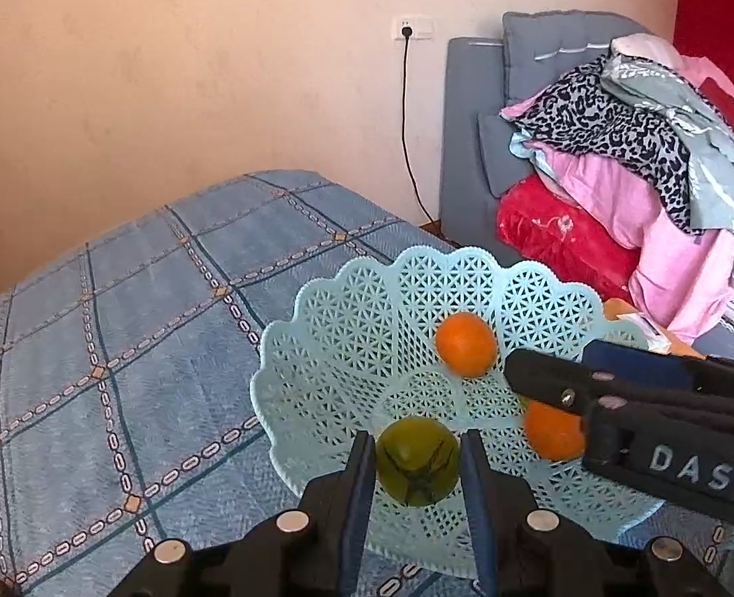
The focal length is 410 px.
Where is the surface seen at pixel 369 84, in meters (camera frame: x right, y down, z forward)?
(-0.009, -0.720, 1.261)

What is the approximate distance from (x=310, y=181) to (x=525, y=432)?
41.7cm

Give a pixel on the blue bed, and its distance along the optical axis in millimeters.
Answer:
(87, 365), 285 millimeters

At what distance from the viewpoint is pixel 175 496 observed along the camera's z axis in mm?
202

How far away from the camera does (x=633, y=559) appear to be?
5.6cm

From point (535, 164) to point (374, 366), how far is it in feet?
4.289

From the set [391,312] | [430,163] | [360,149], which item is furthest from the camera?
[430,163]

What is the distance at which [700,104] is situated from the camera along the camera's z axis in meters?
0.887

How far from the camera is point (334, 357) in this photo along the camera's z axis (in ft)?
0.797

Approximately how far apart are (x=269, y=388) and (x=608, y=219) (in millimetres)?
1244

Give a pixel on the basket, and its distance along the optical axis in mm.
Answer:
(342, 338), 249 mm

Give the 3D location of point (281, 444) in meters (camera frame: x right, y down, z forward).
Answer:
(-0.036, 0.059, 0.161)

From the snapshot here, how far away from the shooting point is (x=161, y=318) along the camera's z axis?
0.322 m

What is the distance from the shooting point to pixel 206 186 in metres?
1.136

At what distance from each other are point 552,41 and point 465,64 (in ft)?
1.187

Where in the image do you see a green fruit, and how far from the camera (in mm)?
(417,462), 113 mm

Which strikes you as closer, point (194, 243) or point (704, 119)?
point (194, 243)

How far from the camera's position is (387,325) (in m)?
0.267

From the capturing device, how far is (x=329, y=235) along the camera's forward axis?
0.400m

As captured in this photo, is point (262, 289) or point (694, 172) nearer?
point (262, 289)
